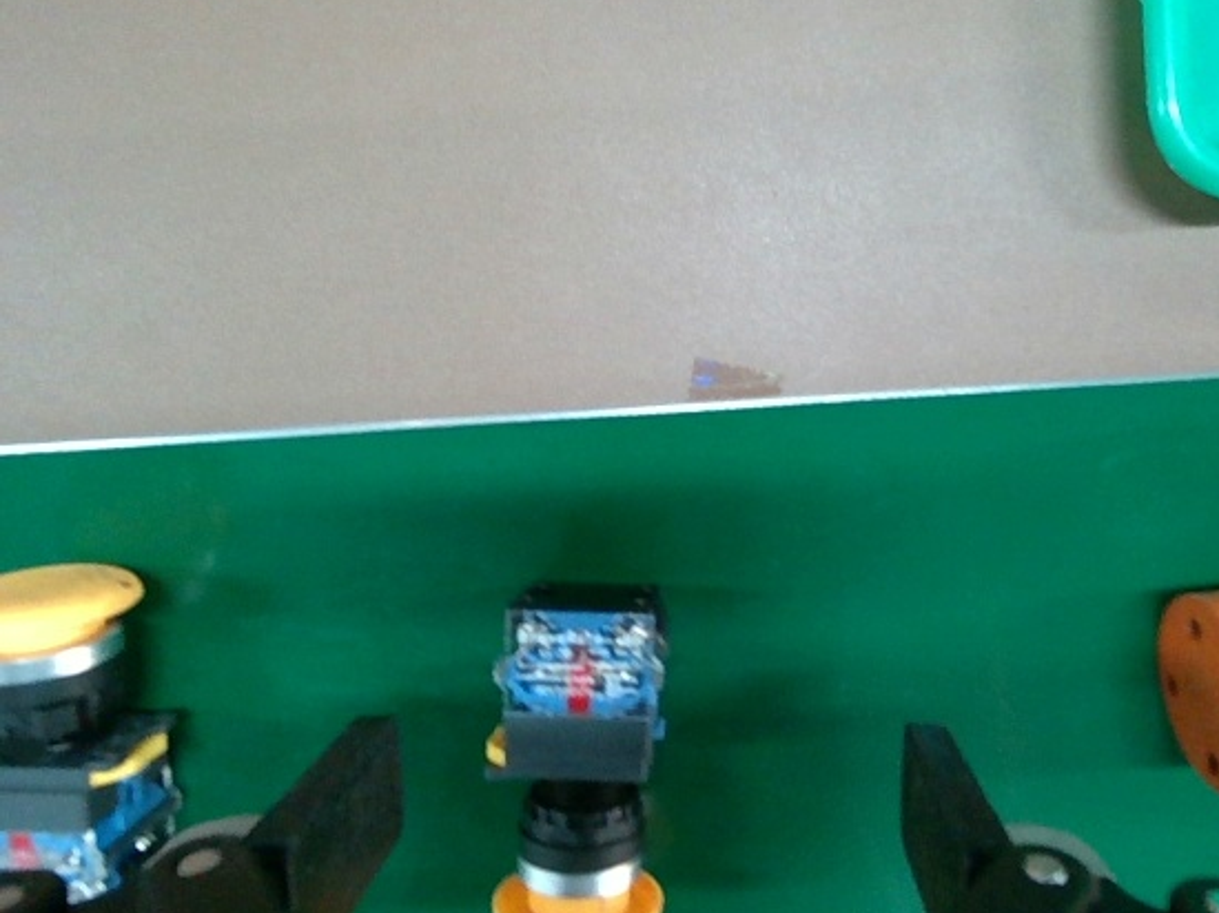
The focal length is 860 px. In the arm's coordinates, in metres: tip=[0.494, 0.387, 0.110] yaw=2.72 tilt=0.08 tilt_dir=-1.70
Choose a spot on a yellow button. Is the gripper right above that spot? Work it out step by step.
Yellow button: at (575, 785)
Going straight down, the gripper lands at: (665, 709)
Error right in the image ≈ -0.020 m
Error up in the image ≈ -0.018 m
Image right, in the arm's axes = (cos(yaw), sin(yaw)) = (cos(2.72), sin(2.72)) = (-0.912, 0.409)
Image up, in the arm's axes = (-sin(yaw), cos(yaw)) = (-0.409, -0.912)
Move = error right × image right + error up × image up = -0.020 × (-0.912, 0.409) + (-0.018) × (-0.409, -0.912) = (0.026, 0.008) m
Goal = tip + move = (0.494, 0.387) + (0.026, 0.008) = (0.520, 0.395) m
Distance to move = √(0.026² + 0.008²) = 0.027 m
Lined up (within 0.02 m)? 0.027 ≥ 0.02, so no
